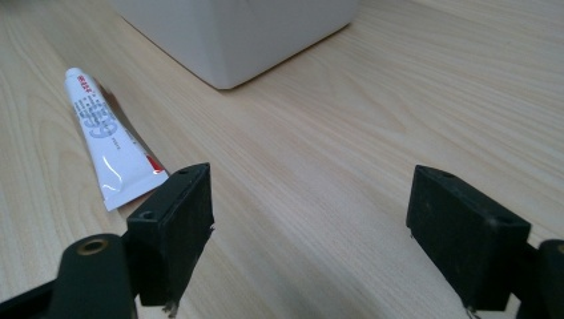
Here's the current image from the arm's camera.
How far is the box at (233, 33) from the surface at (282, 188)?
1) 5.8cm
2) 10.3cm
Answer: 2
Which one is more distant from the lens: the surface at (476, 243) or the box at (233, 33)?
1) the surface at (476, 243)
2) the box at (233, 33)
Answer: 2
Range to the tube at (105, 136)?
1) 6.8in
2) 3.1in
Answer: 1
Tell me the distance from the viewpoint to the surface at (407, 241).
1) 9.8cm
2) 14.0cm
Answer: 2
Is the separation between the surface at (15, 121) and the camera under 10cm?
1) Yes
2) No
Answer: 2
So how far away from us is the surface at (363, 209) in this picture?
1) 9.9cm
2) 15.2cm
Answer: 2
